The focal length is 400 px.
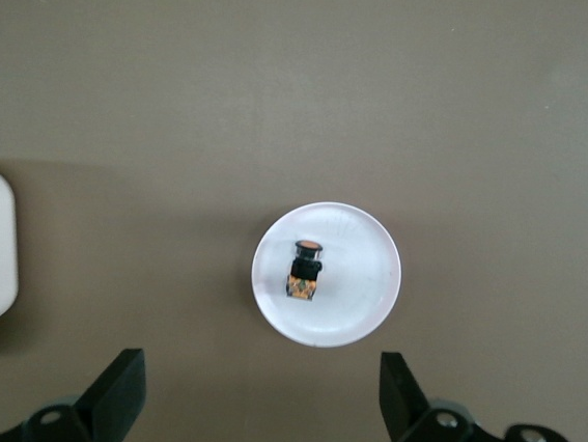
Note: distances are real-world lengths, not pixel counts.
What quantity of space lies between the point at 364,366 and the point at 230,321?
188 millimetres

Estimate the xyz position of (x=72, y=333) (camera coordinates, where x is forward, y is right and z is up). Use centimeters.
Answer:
(52.5, -29.2, -14.8)

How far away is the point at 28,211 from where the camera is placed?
50.0 cm

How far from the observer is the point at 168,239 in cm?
50.8

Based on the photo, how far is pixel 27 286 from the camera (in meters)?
0.52

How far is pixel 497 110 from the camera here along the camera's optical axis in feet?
1.60

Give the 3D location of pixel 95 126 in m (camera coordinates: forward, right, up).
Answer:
(0.486, -0.242, 0.116)

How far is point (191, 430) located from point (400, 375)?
0.51 m

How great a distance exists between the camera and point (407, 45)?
47.6 centimetres

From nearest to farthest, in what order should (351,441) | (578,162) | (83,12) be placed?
1. (83,12)
2. (578,162)
3. (351,441)

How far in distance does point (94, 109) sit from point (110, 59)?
6.2 centimetres

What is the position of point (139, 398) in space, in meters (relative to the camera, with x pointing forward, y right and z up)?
(0.147, -0.057, -0.065)

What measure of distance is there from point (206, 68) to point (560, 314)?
1.814 ft

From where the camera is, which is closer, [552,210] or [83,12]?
[83,12]

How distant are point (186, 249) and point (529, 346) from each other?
0.47m

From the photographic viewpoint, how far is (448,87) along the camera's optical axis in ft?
1.59

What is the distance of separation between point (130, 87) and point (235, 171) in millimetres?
162

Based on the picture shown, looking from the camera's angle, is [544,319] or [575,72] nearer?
[575,72]

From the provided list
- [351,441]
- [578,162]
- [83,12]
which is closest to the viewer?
[83,12]

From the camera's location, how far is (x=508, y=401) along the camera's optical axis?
546mm

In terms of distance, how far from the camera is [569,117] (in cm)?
49.0

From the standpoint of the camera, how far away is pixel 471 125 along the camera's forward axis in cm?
49.1
